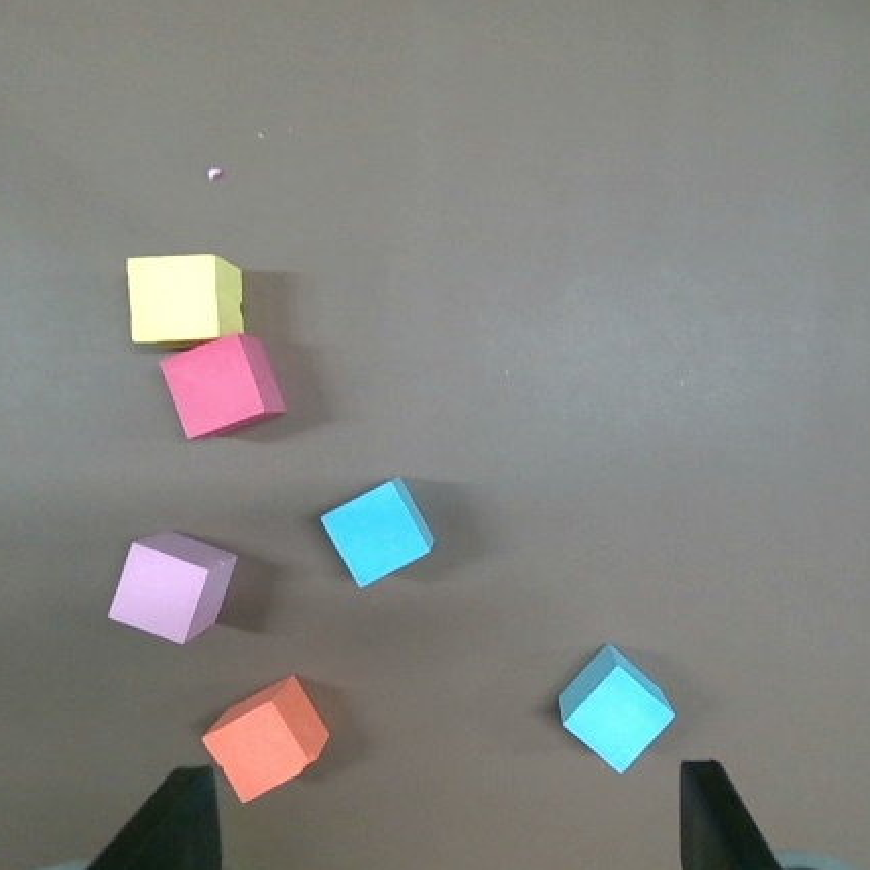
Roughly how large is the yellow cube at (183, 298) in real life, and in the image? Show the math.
Real size ≈ 7.5 cm
Endpoints: (131, 301), (241, 296)
Size in the image = √((241 − 131)² + (301 − 296)²) = 110 px
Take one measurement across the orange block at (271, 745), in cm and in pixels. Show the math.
Real size ≈ 6.6 cm
Endpoints: (244, 701), (291, 777)
Size in the image = √((291 − 244)² + (777 − 701)²) = 89 px
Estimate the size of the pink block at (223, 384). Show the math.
Real size ≈ 7.2 cm
Endpoints: (175, 402), (271, 368)
Size in the image = √((271 − 175)² + (402 − 368)²) = 102 px
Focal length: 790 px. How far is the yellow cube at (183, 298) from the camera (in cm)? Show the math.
Depth = focal length × real size ÷ size in the image = 790 × 7.5 ÷ 110 = 53.9 cm
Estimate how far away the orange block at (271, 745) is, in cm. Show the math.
Depth = focal length × real size ÷ size in the image = 790 × 6.6 ÷ 89 = 58.6 cm
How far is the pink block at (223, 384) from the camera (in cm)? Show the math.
Depth = focal length × real size ÷ size in the image = 790 × 7.2 ÷ 102 = 55.8 cm
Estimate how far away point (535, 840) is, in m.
0.65
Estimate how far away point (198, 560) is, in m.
0.58
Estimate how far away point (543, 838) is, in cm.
64.9
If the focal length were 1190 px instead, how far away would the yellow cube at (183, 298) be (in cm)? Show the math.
Depth = focal length × real size ÷ size in the image = 1190 × 7.5 ÷ 110 = 81.1 cm
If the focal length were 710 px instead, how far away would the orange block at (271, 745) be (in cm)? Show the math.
Depth = focal length × real size ÷ size in the image = 710 × 6.6 ÷ 89 = 52.7 cm
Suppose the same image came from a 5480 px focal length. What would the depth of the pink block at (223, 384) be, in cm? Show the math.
Depth = focal length × real size ÷ size in the image = 5480 × 7.2 ÷ 102 = 386.8 cm
